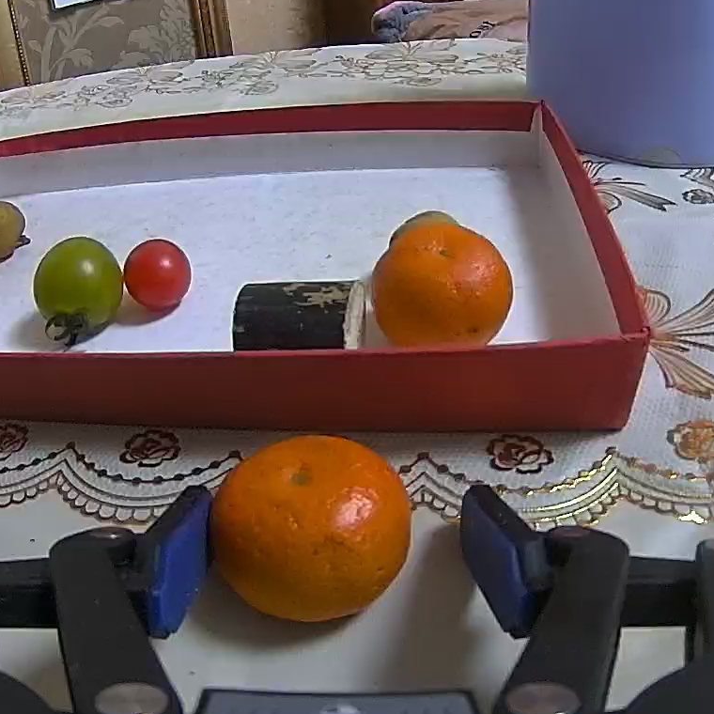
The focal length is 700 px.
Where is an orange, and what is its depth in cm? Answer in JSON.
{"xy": [312, 517], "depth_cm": 12.4}
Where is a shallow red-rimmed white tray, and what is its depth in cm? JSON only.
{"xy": [265, 194], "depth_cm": 33.2}
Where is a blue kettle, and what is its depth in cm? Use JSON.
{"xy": [657, 34], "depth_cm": 31.3}
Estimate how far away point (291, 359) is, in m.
0.178
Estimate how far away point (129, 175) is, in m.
0.360
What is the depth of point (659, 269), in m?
0.255
